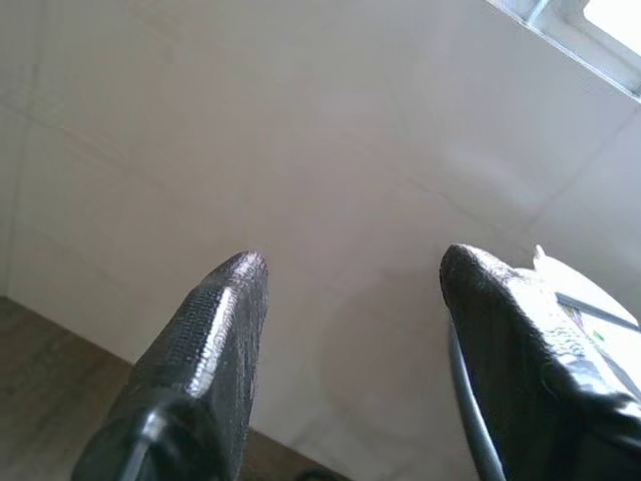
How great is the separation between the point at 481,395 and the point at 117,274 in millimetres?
857

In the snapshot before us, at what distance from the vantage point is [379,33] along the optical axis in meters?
0.515

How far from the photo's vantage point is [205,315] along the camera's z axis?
0.068 m

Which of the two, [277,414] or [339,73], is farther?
[277,414]

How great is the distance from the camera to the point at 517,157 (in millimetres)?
559

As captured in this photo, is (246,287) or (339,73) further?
(339,73)

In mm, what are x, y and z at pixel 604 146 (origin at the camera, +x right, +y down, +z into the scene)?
(373, -116, 535)

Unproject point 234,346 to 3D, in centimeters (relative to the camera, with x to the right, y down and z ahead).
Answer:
(-1.5, 1.9, 7.0)

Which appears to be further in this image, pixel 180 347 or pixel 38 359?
pixel 38 359

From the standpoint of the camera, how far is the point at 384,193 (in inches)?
24.25

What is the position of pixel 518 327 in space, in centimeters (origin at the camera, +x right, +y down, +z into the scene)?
(3.2, 1.5, 6.6)

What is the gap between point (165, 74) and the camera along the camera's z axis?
0.584 metres

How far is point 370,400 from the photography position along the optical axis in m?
0.836

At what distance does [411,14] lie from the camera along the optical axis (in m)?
0.499

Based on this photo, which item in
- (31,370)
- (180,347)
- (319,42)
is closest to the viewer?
(180,347)

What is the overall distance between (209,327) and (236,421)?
19 millimetres

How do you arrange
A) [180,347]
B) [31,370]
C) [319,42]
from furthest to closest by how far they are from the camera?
[31,370] > [319,42] > [180,347]

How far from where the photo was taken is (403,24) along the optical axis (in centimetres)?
50.6

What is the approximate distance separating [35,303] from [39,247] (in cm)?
15.0

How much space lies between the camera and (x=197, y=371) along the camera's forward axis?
58 millimetres

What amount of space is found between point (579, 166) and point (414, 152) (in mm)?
223

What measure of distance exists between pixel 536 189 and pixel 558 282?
19.5 cm

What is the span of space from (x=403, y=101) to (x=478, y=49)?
10.9cm
